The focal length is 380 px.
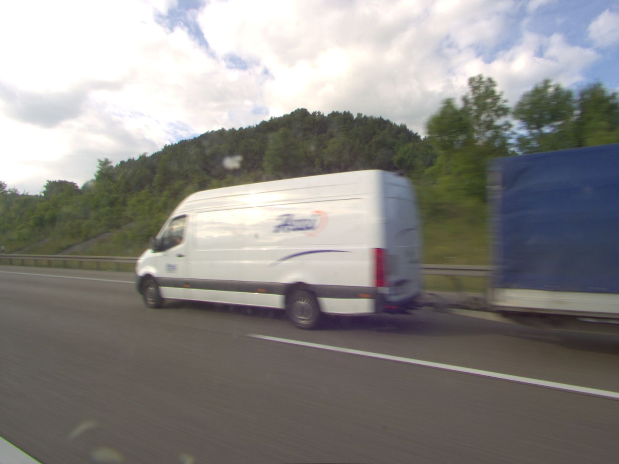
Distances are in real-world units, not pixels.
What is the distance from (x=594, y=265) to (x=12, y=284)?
1698cm

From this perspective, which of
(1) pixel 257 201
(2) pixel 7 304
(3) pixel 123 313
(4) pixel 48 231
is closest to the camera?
(1) pixel 257 201

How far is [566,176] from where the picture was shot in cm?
435

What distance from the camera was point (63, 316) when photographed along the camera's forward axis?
7.92 m

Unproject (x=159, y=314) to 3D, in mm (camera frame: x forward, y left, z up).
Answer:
(7959, 3088, -1653)

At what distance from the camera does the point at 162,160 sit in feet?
148

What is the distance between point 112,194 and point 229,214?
46826mm

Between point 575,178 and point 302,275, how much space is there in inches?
161

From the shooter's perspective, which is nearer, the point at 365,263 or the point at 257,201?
the point at 365,263

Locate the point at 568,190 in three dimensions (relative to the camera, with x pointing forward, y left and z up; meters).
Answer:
(4.36, -3.05, 0.48)

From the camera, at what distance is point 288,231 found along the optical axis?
673cm

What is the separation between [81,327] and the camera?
6885mm

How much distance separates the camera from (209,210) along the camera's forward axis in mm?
7955

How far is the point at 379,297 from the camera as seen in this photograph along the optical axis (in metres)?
5.54

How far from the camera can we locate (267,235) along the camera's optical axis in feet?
23.0

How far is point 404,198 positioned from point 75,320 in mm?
6671

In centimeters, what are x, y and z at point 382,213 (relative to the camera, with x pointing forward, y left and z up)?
(577, -111, 27)

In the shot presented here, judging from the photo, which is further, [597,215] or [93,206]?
[93,206]

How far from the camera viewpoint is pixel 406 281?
17.9 feet

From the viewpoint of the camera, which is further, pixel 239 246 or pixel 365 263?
pixel 239 246

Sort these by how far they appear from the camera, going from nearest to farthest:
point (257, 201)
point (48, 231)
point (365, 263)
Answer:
point (365, 263)
point (257, 201)
point (48, 231)

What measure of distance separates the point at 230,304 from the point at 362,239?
126 inches

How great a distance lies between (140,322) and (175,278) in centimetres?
173
